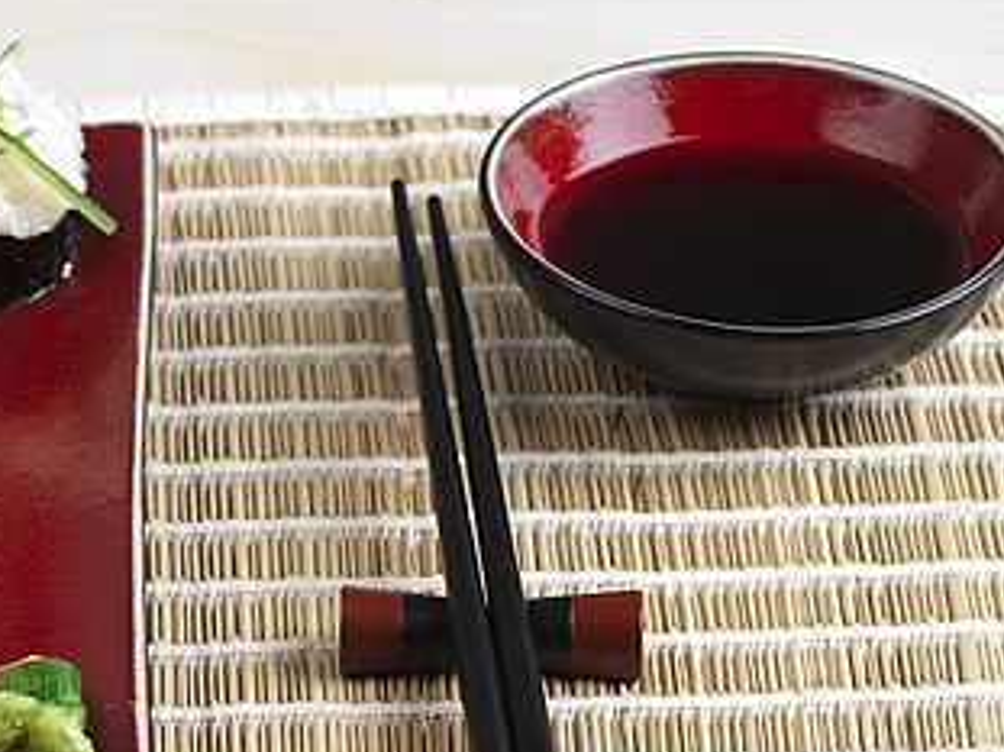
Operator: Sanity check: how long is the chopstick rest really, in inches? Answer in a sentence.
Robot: Lengthwise, the chopstick rest comes in at around 2.0 inches.
